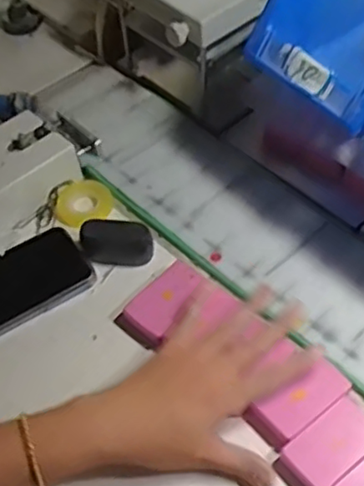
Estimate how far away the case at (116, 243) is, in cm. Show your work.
Endpoints: (78, 241), (154, 246)
True size ≈ 6.6 cm
Apparent size = √((154 - 78)² + (246 - 241)²) = 76 px
Focal length ≈ 620 px
Depth = focal length · true size / apparent size = 620 · 6.6 / 76 = 53.8 cm
